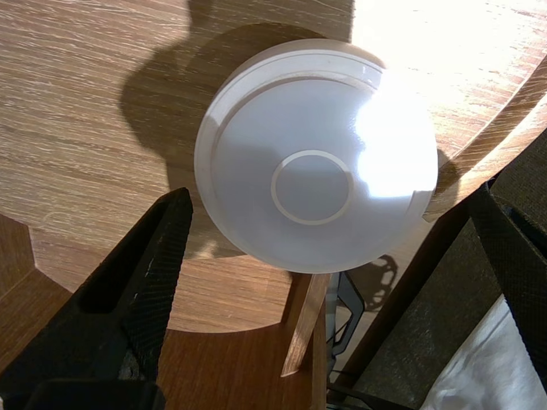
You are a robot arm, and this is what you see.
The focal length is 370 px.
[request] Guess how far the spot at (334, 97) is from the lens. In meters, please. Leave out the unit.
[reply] 0.103
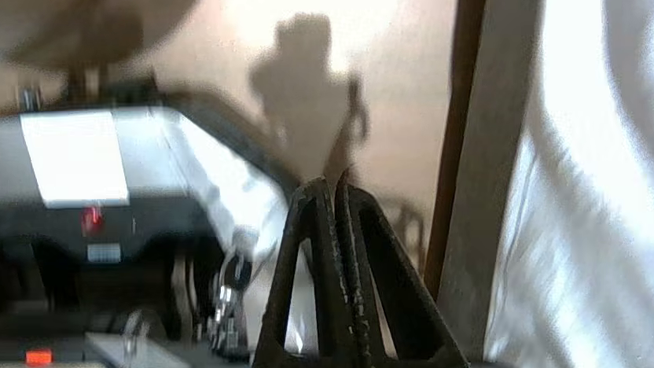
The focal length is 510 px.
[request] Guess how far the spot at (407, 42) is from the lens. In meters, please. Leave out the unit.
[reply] 0.738
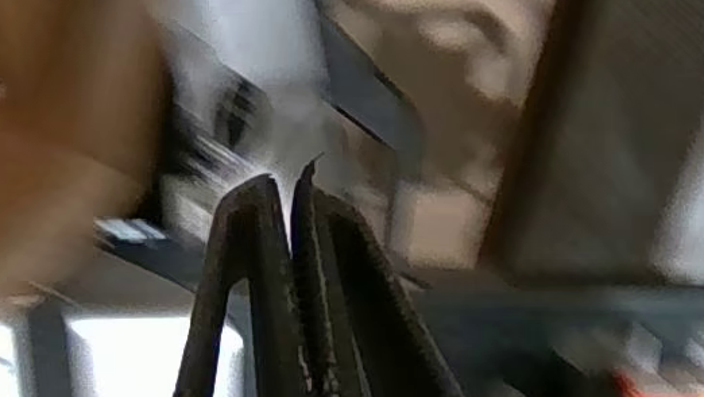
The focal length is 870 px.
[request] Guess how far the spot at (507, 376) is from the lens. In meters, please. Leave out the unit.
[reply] 0.337
